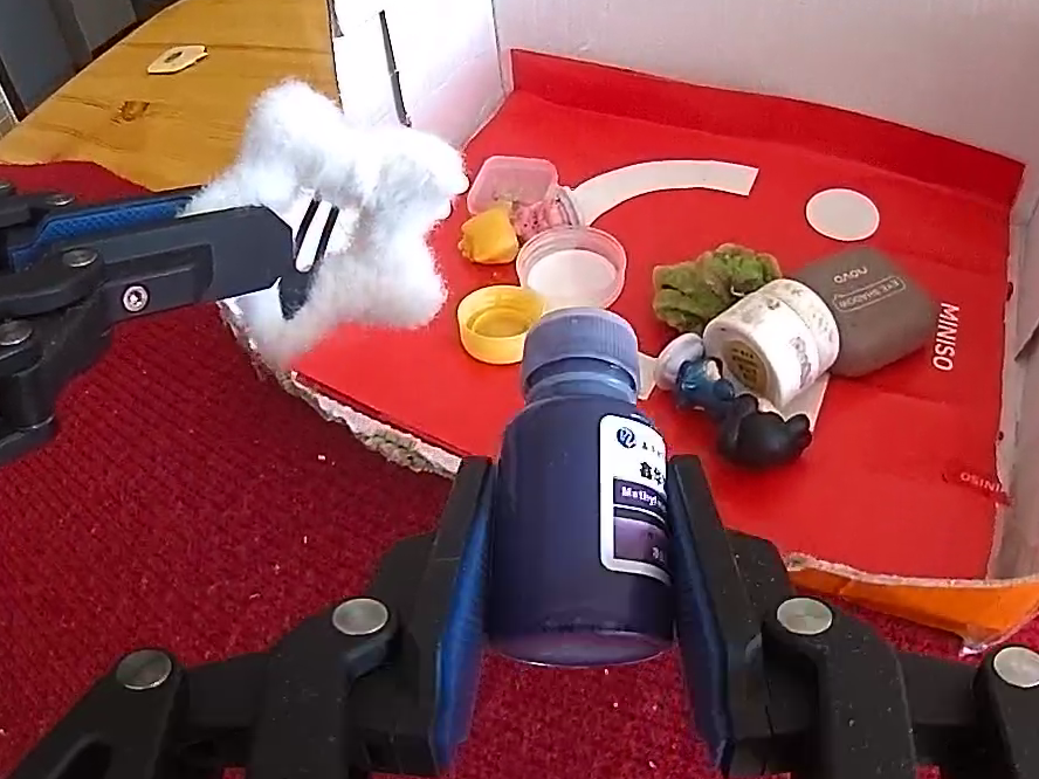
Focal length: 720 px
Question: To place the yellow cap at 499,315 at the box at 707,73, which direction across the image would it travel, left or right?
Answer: right

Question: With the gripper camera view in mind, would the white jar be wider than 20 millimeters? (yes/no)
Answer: yes

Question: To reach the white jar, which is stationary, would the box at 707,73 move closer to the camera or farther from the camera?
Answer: closer

